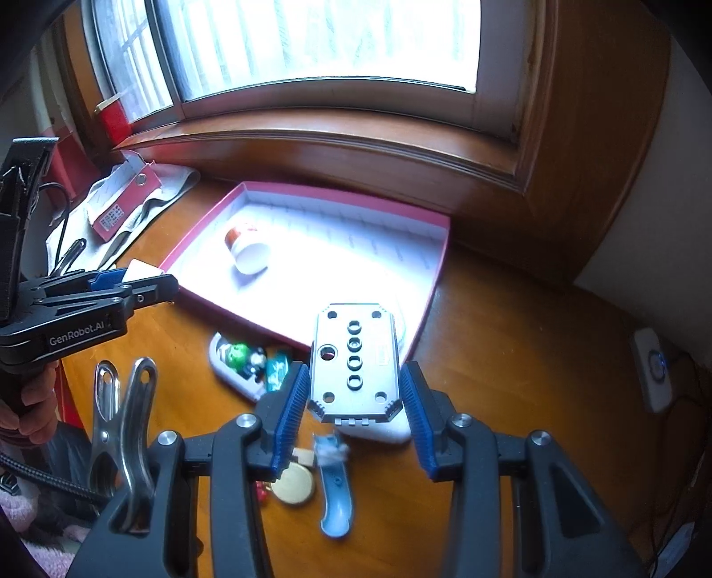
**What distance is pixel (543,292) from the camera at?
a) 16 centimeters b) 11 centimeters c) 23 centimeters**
c

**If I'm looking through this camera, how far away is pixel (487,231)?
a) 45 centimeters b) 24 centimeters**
b

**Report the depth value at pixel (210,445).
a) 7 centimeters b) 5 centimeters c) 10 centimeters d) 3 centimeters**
a

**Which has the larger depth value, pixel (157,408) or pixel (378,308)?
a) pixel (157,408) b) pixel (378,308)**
a

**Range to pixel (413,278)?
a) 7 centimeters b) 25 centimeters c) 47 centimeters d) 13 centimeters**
b

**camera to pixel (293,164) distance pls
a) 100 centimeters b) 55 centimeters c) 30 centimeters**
c

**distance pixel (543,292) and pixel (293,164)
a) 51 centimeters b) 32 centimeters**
b

